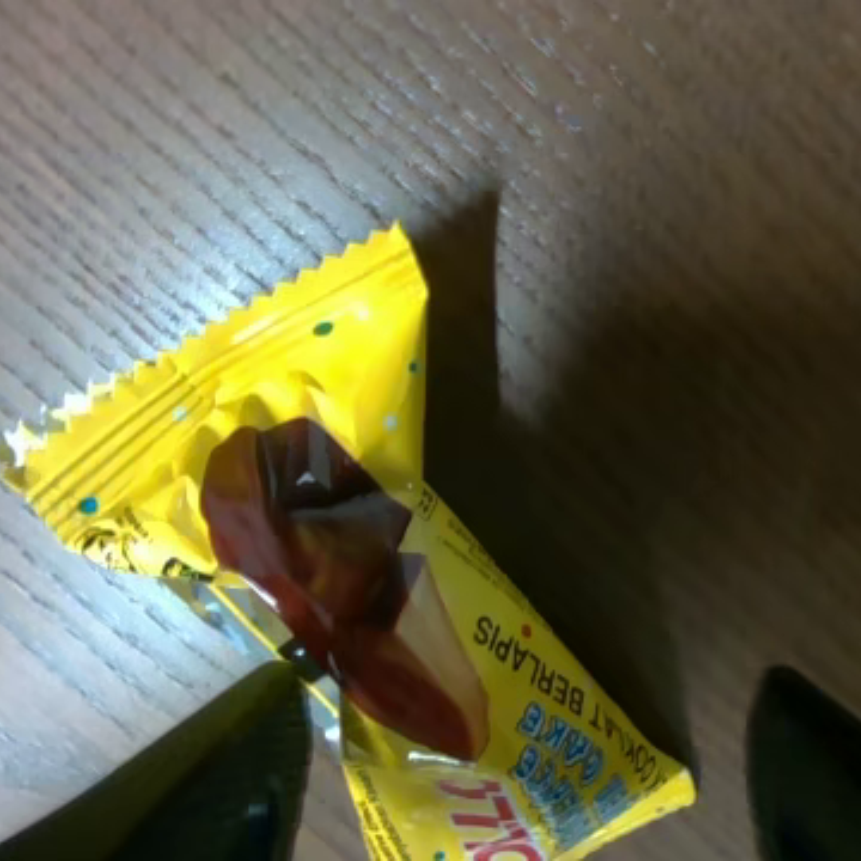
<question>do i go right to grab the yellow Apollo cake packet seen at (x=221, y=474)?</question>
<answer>no</answer>
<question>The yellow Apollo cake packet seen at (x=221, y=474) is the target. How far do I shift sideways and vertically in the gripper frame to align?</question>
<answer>left by 3.4 centimetres, then up by 2.8 centimetres</answer>
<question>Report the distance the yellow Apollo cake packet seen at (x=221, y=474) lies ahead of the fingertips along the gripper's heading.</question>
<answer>0.9 centimetres</answer>
